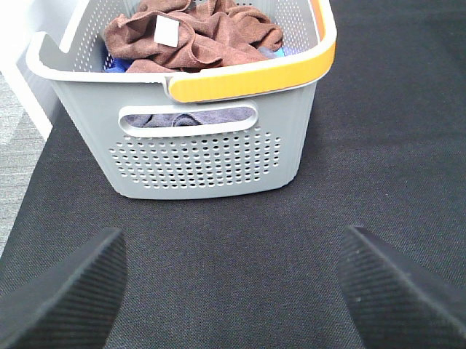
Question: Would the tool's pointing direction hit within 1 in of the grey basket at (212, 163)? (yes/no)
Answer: no

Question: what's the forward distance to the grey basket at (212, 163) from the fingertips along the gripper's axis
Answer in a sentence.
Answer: Moving straight along its axis, the tool tip reaches the level of the grey basket at (212, 163) after 9.5 in.

